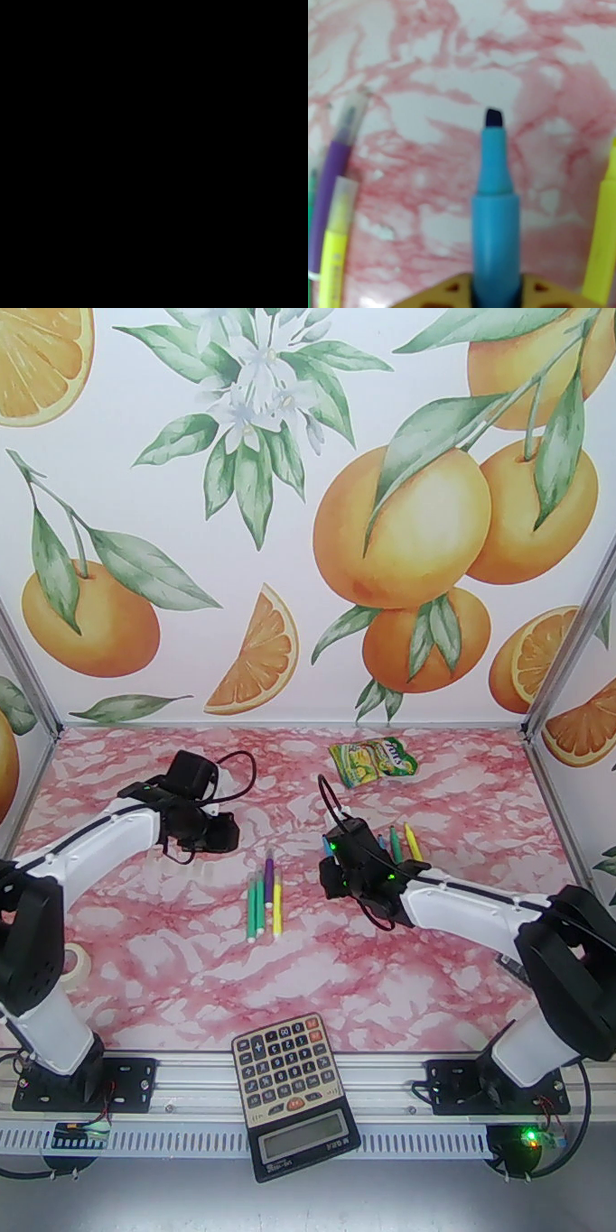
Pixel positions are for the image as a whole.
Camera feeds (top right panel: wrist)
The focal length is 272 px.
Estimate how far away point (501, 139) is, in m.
0.080
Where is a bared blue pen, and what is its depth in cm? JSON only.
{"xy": [493, 188], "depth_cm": 7.7}
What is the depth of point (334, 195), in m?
0.145
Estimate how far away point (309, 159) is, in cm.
16.4
